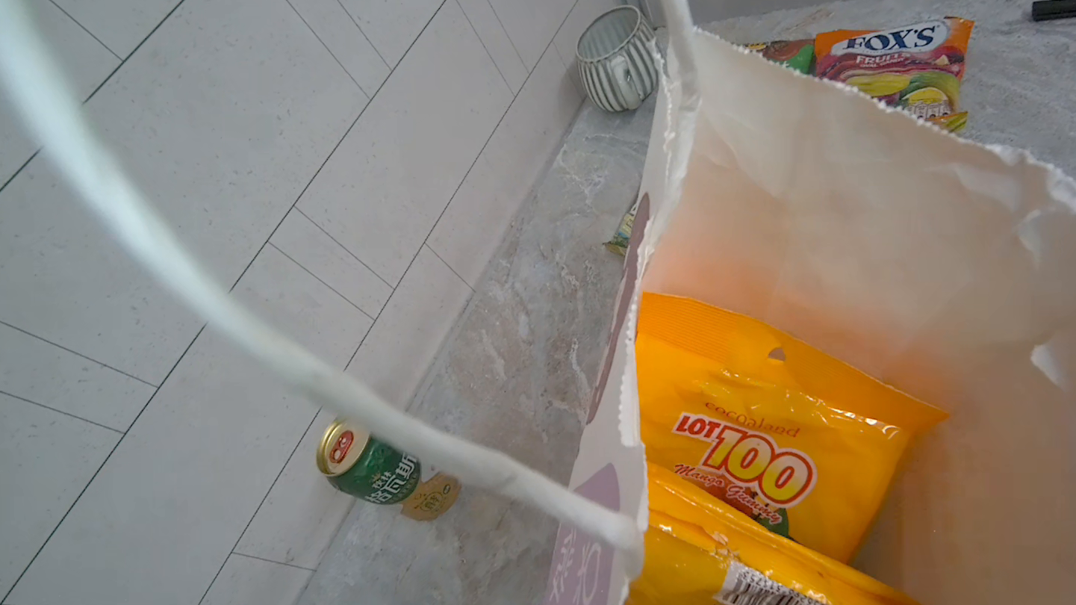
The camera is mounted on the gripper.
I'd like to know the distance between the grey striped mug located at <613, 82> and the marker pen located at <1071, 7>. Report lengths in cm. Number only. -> 42.6
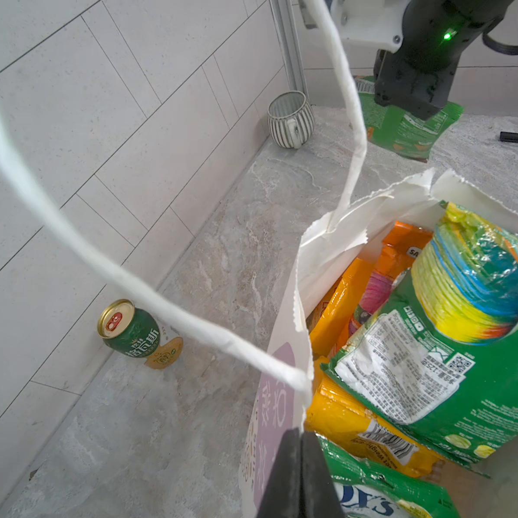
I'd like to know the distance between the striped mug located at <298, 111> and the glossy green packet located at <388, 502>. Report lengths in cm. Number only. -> 61.5
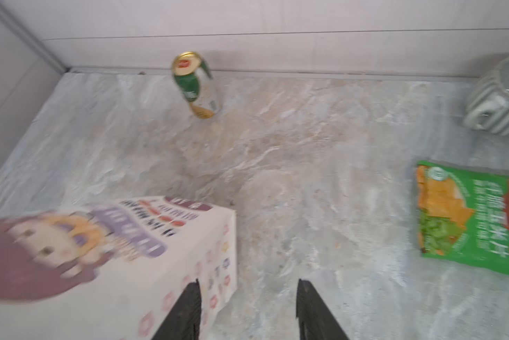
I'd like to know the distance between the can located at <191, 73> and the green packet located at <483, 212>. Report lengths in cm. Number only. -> 45.8
